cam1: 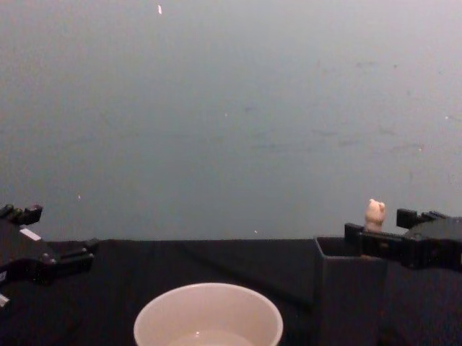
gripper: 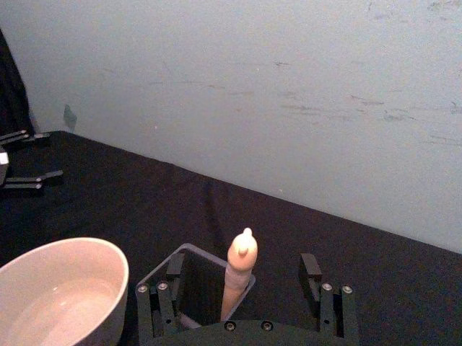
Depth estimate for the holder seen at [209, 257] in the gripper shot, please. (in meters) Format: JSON {"estimate_m": 0.204}
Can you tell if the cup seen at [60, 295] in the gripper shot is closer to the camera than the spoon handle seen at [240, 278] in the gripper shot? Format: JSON {"estimate": false}
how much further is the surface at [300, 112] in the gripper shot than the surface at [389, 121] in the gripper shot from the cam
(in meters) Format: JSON {"estimate_m": 0.058}
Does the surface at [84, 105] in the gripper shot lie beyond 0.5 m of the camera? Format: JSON {"estimate": true}
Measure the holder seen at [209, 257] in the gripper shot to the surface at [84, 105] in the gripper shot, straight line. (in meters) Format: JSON {"estimate_m": 0.656}
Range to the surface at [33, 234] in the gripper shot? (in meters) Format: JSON {"estimate_m": 0.426}
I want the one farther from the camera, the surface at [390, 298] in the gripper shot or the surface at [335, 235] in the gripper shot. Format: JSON {"estimate": "surface at [335, 235] in the gripper shot"}
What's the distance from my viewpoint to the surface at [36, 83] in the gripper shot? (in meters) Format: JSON {"estimate_m": 0.792}
